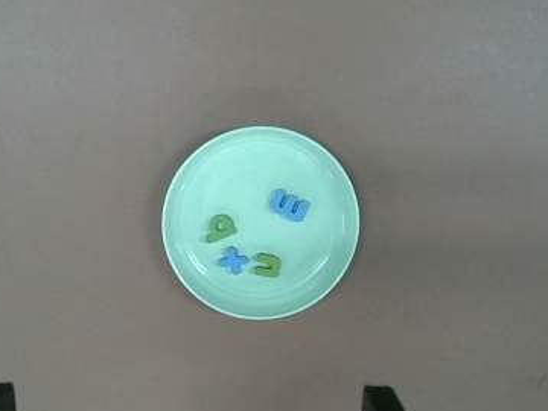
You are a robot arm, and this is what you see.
range to the spot at <105, 183> (centimetres): 60.1
the spot at <232, 329> distance from lens (centimetres): 64.4
the spot at <300, 230> distance from lens (centimetres): 62.6
Euclidean distance the spot at <460, 200> to the spot at <300, 230> (centimetres): 17.4
